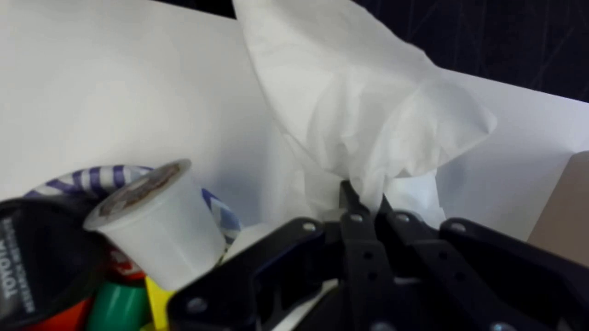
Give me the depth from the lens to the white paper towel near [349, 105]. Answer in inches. Estimated at 6.2 in.
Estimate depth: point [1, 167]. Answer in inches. Approximately 7.6 in.
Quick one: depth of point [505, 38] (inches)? 45.2 in, roughly.
